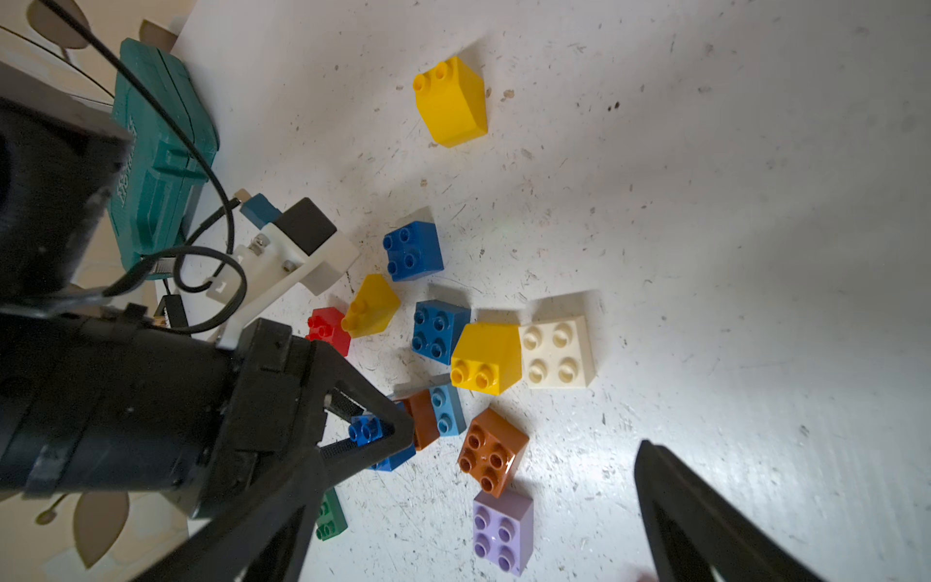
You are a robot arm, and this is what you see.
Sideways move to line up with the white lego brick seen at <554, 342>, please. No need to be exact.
Looks like 4 cm to the right.

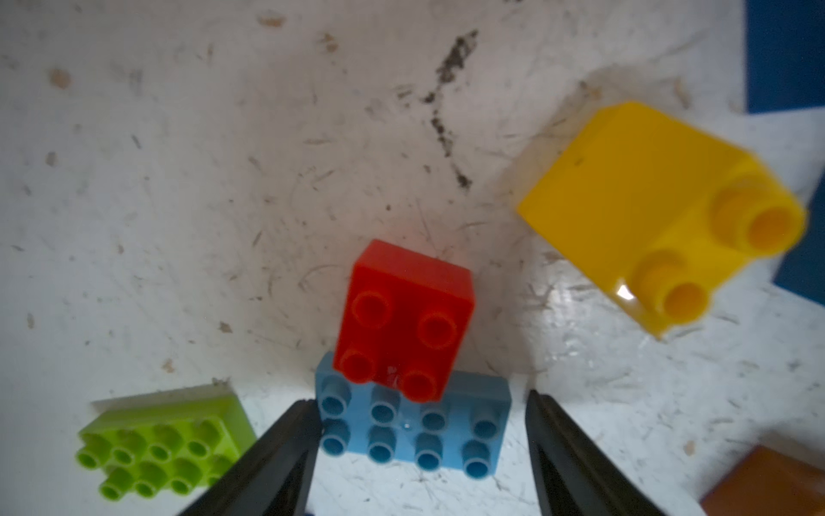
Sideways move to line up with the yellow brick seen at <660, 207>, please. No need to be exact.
Looks like 5 cm to the right.

